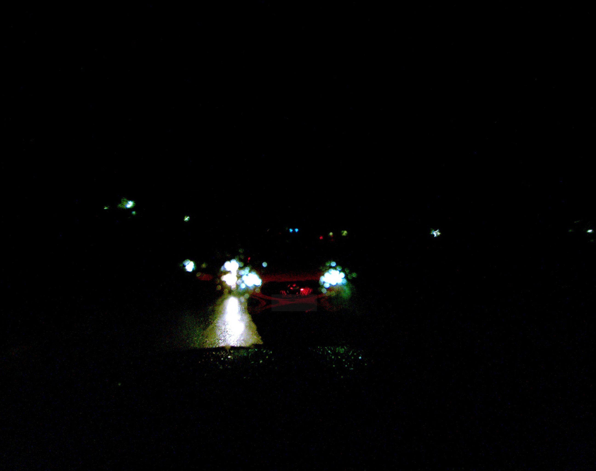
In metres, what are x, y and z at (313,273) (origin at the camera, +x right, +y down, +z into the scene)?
(0.26, 0.64, 3.77)

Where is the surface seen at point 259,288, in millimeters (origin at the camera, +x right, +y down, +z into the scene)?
(-636, 813, 3345)

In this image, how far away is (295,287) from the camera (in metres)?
3.29

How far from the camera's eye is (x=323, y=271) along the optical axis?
12.9 ft

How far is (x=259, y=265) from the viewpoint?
4.36 m

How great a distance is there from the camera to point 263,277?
3693 millimetres

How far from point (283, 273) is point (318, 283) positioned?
69 cm

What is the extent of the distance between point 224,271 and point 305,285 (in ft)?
11.0

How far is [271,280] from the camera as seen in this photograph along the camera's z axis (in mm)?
3521

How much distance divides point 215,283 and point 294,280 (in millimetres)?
3165

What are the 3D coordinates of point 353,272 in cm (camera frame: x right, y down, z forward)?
(231, 150, 895)

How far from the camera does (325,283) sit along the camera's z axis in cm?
348

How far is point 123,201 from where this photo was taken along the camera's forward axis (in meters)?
59.2

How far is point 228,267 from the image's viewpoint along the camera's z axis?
5.93 m

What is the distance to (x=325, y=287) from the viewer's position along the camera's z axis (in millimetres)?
3361
